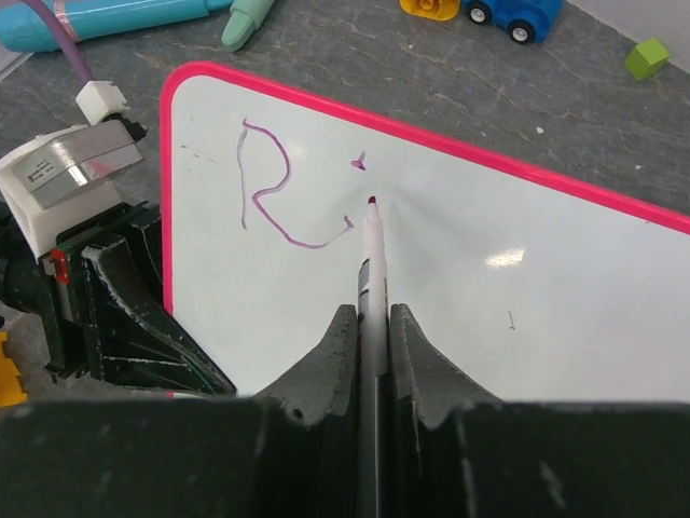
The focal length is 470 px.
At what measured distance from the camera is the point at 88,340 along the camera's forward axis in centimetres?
28.2

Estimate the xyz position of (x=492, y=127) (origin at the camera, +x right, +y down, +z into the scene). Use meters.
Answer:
(0.144, -0.128, 0.443)

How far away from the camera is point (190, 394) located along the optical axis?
306mm

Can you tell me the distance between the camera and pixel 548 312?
0.201 m

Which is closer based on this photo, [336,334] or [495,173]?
[336,334]

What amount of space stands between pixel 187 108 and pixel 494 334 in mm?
176

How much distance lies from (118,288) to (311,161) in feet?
0.438

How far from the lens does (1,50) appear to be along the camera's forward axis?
50.9 centimetres

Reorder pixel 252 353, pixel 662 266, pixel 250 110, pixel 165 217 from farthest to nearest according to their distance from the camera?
pixel 252 353 > pixel 165 217 > pixel 250 110 > pixel 662 266

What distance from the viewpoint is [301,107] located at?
0.652 feet

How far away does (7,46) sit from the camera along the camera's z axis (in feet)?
1.608

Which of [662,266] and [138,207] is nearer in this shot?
[662,266]

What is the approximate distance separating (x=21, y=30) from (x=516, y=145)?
49.4cm

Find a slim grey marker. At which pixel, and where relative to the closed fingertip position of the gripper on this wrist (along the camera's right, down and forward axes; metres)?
[372,254], offset (-0.001, -0.019, 0.012)

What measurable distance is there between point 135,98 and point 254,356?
1.115 ft

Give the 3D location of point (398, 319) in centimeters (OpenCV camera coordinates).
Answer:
(1.5, 1.7, 12.7)

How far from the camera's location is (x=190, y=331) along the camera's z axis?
288 mm

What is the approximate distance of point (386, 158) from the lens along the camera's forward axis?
196 millimetres
